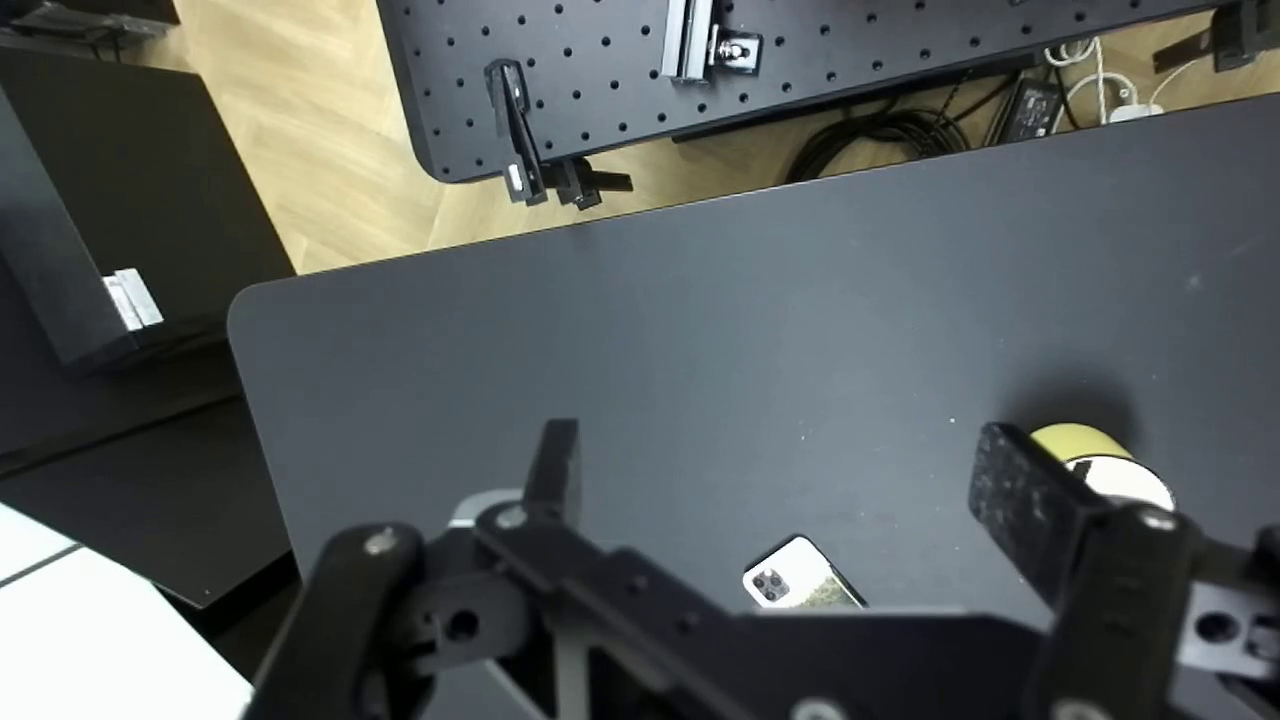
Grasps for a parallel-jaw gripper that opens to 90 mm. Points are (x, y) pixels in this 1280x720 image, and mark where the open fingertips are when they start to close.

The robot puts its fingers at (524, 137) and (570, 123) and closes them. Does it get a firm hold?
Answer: No

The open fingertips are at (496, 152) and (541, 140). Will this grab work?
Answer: Yes

